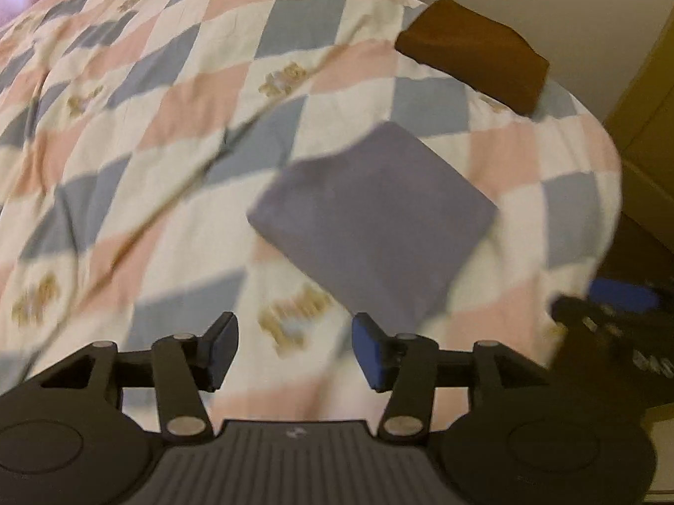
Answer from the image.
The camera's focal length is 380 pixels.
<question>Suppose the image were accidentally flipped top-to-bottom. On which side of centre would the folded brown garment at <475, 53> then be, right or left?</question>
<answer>Right.</answer>
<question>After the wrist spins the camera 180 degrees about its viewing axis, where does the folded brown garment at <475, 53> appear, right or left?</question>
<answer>Left.</answer>
